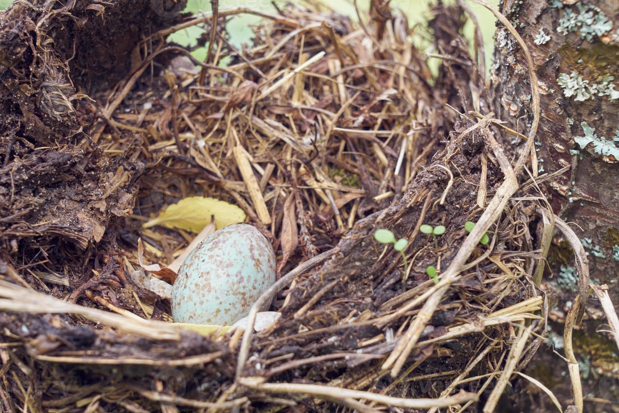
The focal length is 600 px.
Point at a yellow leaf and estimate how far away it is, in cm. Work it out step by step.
Pixel: (198, 215)
Edges: (145, 223), (242, 211)
Span in the image = sqrt((242 - 145)^2 + (223 - 211)^2) = 98 px
True span: about 2.7 cm
Depth = focal length * true span / span in the image = 600 * 2.7 / 98 = 16.5 cm
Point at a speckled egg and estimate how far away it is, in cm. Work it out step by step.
Pixel: (224, 277)
Edges: (176, 321), (265, 237)
Span in the image = sqrt((265 - 176)^2 + (321 - 237)^2) = 122 px
True span: about 2.8 cm
Depth = focal length * true span / span in the image = 600 * 2.8 / 122 = 13.8 cm
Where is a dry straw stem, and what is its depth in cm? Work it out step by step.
Pixel: (269, 297)
Edges: (236, 380), (335, 248)
Span in the image = sqrt((335 - 236)^2 + (380 - 248)^2) = 165 px
True span: about 3.3 cm
Depth = focal length * true span / span in the image = 600 * 3.3 / 165 = 12.0 cm
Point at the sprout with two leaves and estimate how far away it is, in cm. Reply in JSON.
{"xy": [392, 240], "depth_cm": 11.3}
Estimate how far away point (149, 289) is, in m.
0.15
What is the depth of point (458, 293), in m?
0.12
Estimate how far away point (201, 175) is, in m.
0.17
